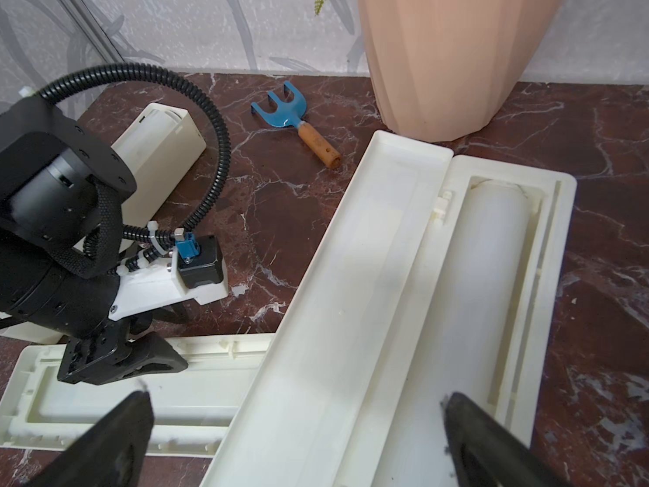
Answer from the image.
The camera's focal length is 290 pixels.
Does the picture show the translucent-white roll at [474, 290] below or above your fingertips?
above

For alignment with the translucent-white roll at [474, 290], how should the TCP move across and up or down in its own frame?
right by 0.139 meters; down by 0.049 meters

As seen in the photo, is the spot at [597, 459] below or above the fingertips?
below

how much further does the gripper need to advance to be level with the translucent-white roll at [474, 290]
0.126 meters

